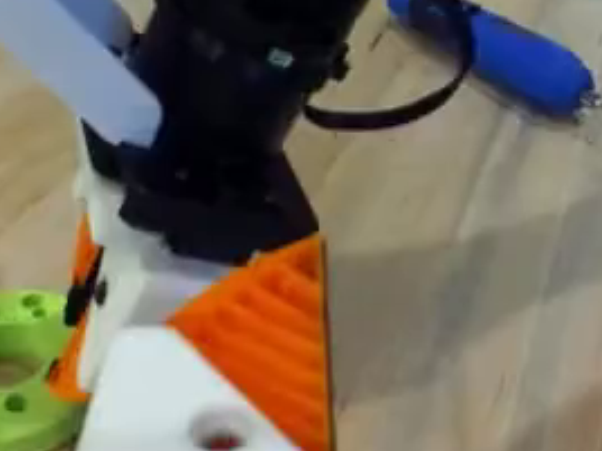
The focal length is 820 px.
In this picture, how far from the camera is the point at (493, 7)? 74 cm from the camera.
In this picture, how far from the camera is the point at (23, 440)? 32 cm from the camera.
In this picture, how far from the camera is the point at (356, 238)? 46 cm from the camera.
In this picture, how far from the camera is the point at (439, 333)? 40 cm from the camera.
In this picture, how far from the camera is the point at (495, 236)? 47 cm from the camera.
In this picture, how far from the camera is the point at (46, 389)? 34 cm from the camera.
